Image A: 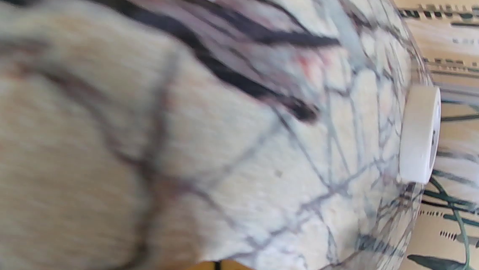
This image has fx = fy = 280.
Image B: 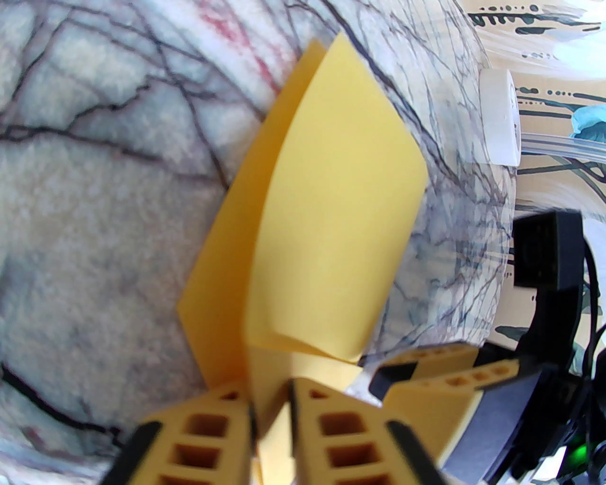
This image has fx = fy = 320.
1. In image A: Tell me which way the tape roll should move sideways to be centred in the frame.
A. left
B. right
A
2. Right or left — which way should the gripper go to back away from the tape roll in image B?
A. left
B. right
A
